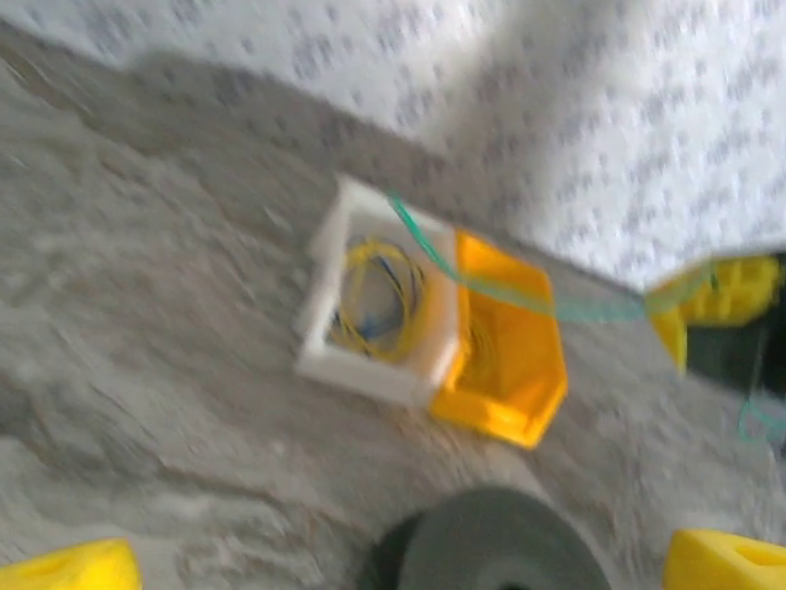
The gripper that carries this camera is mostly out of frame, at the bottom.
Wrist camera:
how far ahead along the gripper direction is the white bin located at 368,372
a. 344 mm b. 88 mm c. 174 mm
a. 344 mm
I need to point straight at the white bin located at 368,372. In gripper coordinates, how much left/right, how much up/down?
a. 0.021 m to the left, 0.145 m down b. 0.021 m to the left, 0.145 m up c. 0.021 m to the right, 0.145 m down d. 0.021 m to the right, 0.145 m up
a. 0.021 m to the left, 0.145 m down
